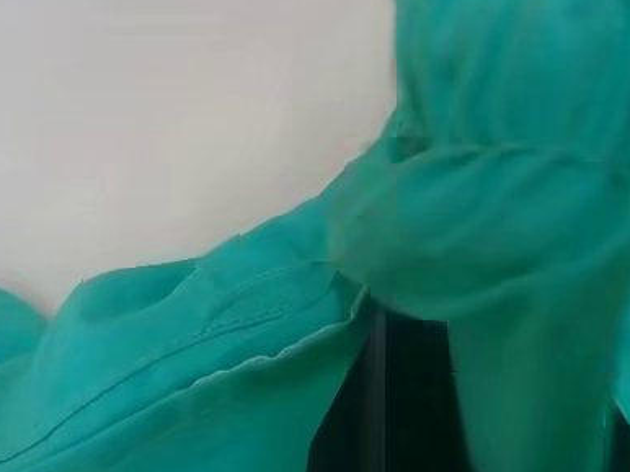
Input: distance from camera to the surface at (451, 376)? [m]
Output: 0.066 metres.
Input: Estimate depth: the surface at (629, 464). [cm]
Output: 6.0 centimetres.
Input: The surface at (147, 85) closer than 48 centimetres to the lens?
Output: Yes.
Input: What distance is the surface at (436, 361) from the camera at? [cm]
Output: 6.6 centimetres.
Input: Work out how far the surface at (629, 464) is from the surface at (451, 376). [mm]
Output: 20 millimetres.
